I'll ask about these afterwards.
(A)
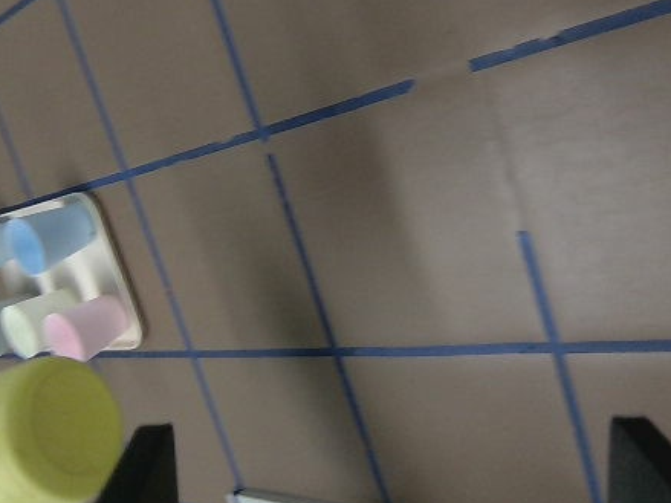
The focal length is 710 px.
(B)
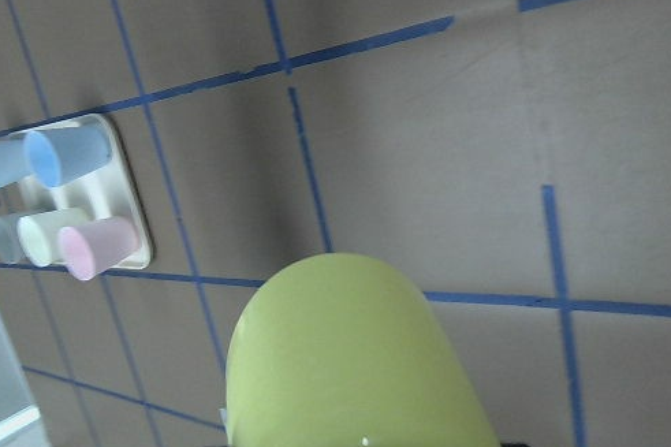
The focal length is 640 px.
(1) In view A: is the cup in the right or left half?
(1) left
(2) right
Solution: (1)
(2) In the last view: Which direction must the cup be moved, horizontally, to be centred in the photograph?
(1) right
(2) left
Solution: (1)
